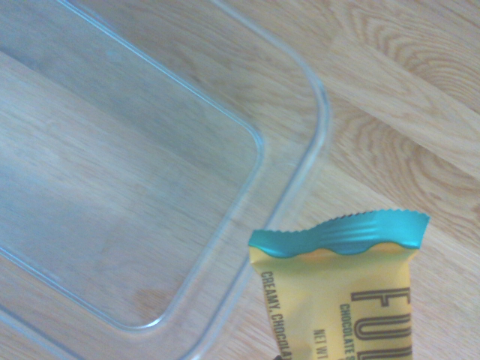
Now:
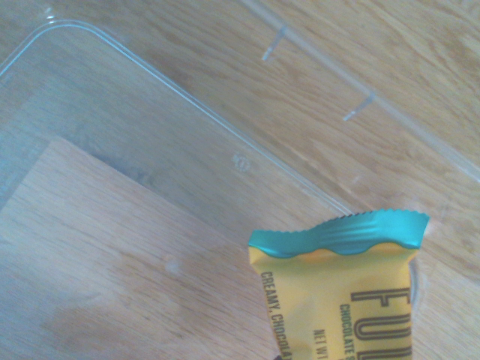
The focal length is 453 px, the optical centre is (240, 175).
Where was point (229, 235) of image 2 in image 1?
[101, 109]
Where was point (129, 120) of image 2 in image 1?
[23, 22]
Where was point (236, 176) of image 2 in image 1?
[110, 66]
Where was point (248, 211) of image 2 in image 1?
[119, 92]
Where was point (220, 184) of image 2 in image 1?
[95, 72]
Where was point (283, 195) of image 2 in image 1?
[149, 82]
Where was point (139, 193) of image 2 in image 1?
[28, 74]
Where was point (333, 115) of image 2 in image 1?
[195, 25]
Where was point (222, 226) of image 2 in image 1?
[96, 102]
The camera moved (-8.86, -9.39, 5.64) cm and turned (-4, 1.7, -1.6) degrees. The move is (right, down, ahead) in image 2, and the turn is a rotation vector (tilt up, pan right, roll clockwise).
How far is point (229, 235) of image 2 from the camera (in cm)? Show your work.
Same point in image 1: (101, 109)
Lens distortion: small
Corrected for the turn = (101, 109) rotated by (4, -1.7, 1.6) degrees = (87, 71)
Parallax in y = 71 - 235 = -164 px
Pixels from centre = 71 - 175 = -104 px
Depth = (focal length × move down - pixels from centre × move ahead) / parallax = (453 × (-9.39) - (-104) × 5.64) / (-164) = (-4253.67 - (-586.56)) / (-164) = -3667.11 / (-164) = 22.4 cm
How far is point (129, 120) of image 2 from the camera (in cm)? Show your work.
Same point in image 1: (23, 22)
Lens distortion: small
Corrected for the turn = (23, 22) rotated by (4, -1.7, 1.6) degrees = (5, -23)
Parallax in y = -23 - 120 = -143 px
Pixels from centre = -23 - 175 = -198 px
Depth = (focal length × move down - pixels from centre × move ahead) / parallax = (453 × (-9.39) - (-198) × 5.64) / (-143) = (-4253.67 - (-1116.72)) / (-143) = -3136.95 / (-143) = 21.9 cm
